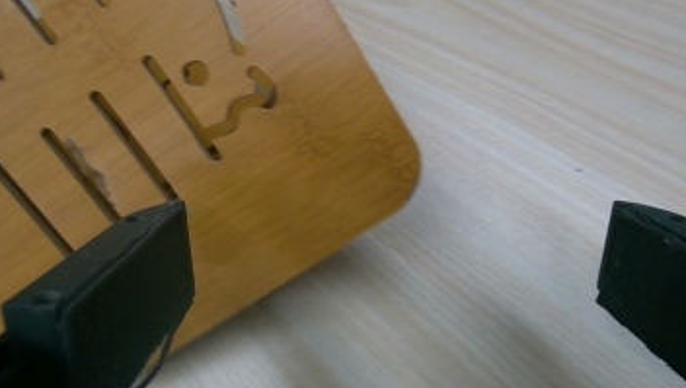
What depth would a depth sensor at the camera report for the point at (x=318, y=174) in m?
0.102 m
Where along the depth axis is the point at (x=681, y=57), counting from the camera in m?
0.151 m
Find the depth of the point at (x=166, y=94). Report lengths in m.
0.097 m
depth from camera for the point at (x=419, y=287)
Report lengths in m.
0.126 m
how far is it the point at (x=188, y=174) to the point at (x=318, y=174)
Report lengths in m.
0.030 m
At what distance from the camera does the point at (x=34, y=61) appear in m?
0.095 m
